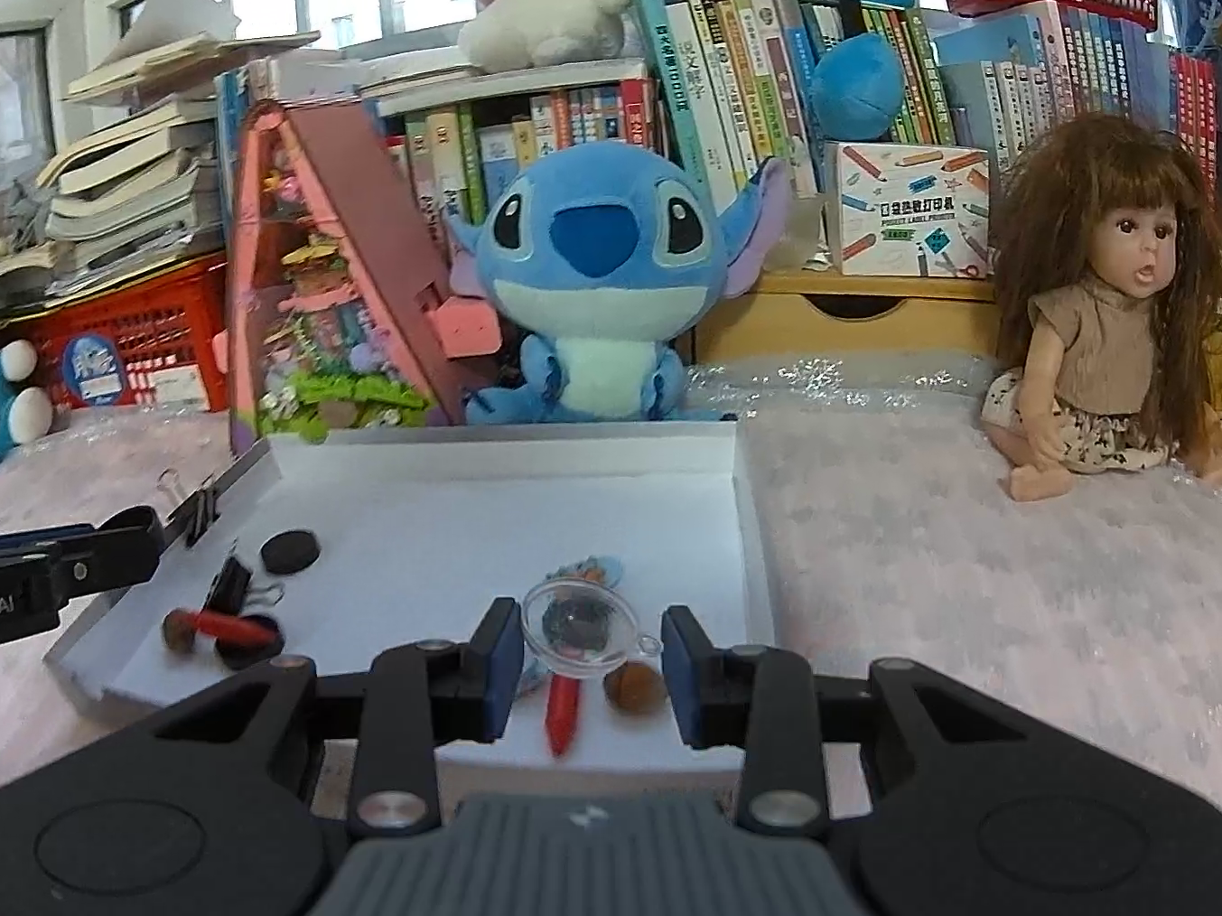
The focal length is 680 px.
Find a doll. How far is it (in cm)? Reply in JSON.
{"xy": [1113, 296], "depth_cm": 31.8}
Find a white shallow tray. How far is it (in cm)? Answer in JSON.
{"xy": [430, 525], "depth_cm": 35.6}
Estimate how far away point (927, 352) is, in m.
0.445
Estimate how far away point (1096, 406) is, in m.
0.343
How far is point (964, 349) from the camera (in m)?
0.440
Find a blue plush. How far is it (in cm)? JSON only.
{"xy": [601, 252], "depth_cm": 35.1}
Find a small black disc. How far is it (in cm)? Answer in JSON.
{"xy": [284, 554], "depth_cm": 32.7}
